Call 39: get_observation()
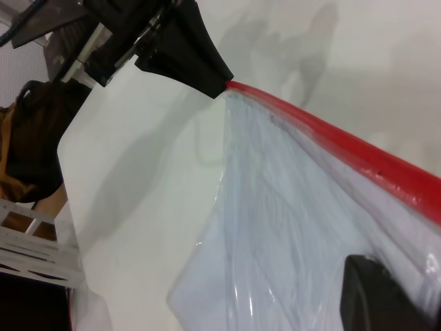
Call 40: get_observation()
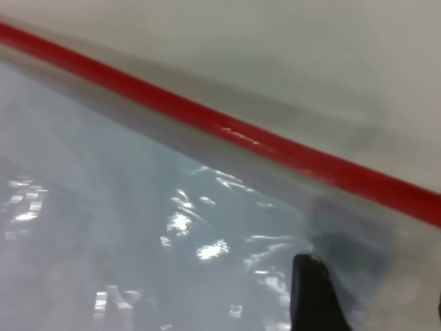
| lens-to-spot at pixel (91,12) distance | 20 centimetres. |
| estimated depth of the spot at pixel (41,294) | 18 centimetres. |
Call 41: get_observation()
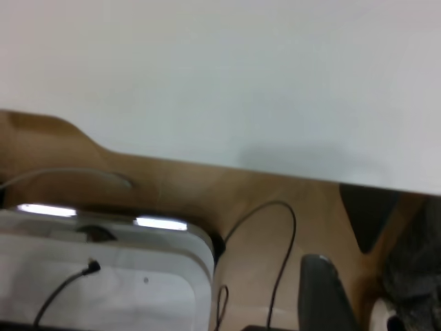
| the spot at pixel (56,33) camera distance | 38 centimetres. |
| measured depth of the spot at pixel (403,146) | 39 centimetres. |
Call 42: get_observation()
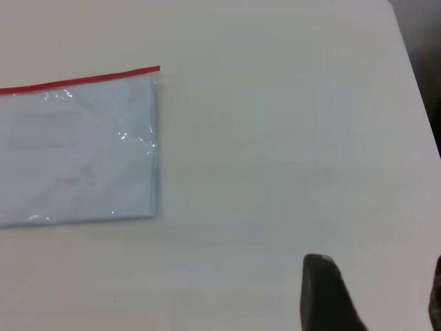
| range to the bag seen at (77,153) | 56 centimetres. |
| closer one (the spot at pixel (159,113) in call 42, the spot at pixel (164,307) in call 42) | The spot at pixel (164,307) in call 42. |
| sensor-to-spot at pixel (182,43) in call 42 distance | 66 centimetres. |
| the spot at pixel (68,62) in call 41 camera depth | 38 centimetres. |
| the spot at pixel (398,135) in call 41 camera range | 39 centimetres. |
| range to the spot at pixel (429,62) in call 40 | 16 centimetres. |
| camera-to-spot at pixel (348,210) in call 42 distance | 51 centimetres. |
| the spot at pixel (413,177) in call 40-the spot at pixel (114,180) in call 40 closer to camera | The spot at pixel (413,177) in call 40. |
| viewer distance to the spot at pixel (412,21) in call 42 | 85 centimetres. |
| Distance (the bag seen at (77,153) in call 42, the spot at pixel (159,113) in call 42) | 12 centimetres. |
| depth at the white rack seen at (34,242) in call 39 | 101 centimetres. |
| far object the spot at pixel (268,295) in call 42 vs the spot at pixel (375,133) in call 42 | The spot at pixel (375,133) in call 42. |
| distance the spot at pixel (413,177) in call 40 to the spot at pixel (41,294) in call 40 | 16 centimetres. |
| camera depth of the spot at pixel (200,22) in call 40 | 19 centimetres. |
